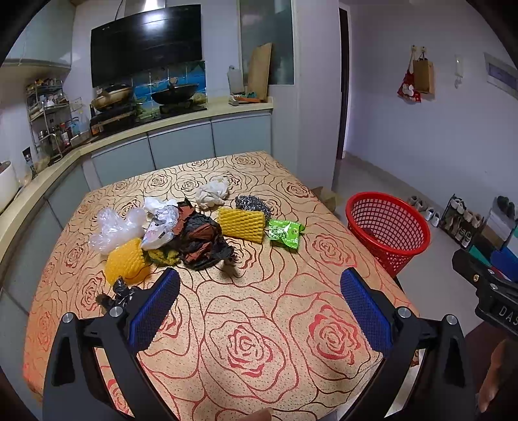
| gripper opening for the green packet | 4.9 centimeters |
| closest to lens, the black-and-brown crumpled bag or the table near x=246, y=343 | the table |
